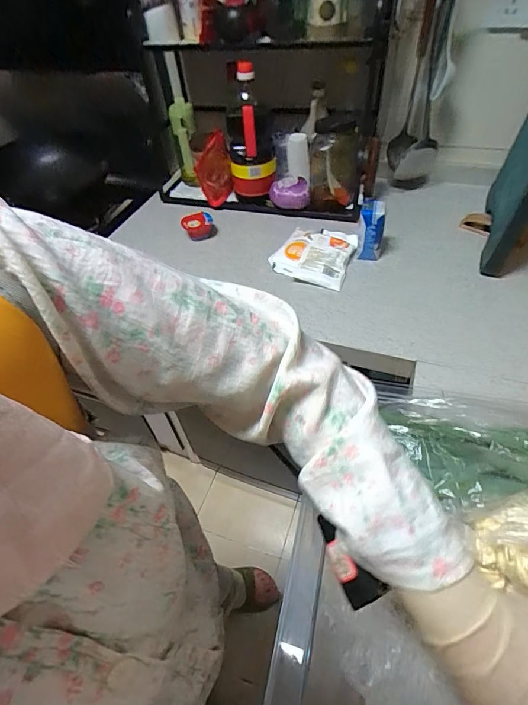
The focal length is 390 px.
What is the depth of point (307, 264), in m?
0.783
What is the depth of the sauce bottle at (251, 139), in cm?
88.3
